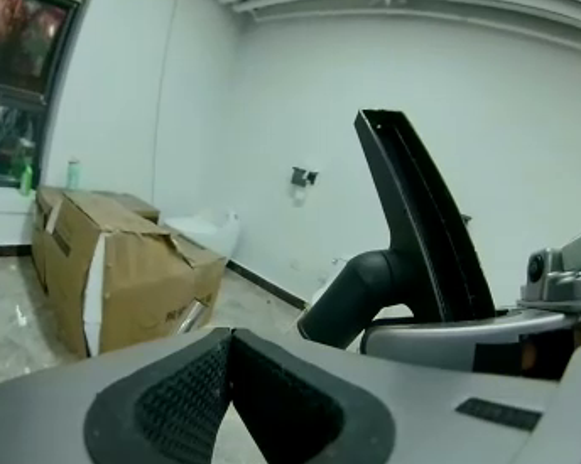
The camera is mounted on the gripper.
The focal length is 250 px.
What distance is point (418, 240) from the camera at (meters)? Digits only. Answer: 0.15
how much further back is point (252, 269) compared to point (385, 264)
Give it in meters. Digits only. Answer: 2.13
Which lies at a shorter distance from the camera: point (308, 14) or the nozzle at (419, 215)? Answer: nozzle at (419, 215)
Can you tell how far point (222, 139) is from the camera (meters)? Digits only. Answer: 2.30
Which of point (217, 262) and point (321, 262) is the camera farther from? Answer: point (321, 262)
